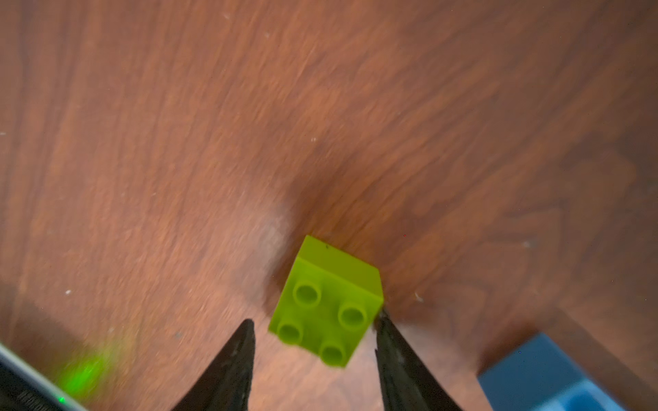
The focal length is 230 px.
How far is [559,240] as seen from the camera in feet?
0.248

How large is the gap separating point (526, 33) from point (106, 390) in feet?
0.738

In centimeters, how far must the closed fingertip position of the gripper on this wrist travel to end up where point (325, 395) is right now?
3.1

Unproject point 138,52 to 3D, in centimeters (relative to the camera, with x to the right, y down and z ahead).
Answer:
(-6.3, -4.9, 7.9)

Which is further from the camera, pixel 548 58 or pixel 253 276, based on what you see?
pixel 253 276

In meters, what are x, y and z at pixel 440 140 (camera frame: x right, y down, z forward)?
(0.038, -0.019, 0.073)

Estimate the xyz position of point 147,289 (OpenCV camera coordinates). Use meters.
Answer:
(-0.078, 0.036, 0.103)

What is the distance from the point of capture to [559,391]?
0.240ft

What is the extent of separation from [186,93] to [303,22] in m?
0.046

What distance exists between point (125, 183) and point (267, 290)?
7.0 cm

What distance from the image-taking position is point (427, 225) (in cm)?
8.0

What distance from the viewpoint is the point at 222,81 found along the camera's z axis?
3.07 inches

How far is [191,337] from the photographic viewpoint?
10.6cm

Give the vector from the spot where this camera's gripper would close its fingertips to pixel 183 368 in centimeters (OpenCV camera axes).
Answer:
(-6.7, 2.3, 1.6)

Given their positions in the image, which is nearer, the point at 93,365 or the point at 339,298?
the point at 339,298

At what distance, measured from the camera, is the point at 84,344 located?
0.378 ft

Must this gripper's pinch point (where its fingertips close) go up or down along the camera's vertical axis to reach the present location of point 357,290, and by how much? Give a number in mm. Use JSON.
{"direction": "up", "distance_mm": 25}

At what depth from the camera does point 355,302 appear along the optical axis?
0.075 metres

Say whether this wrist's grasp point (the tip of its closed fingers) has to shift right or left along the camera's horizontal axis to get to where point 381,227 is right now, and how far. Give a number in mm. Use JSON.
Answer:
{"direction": "right", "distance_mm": 21}

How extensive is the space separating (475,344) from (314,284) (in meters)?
0.068

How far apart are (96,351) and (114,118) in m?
0.109

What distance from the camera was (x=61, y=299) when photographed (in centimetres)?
11.0

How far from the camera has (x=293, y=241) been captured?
88 mm

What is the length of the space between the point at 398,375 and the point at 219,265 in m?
0.073

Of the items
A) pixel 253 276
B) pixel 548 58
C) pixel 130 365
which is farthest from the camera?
pixel 130 365

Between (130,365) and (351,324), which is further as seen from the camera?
(130,365)

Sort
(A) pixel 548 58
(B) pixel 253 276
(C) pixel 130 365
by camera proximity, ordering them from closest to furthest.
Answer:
(A) pixel 548 58 < (B) pixel 253 276 < (C) pixel 130 365
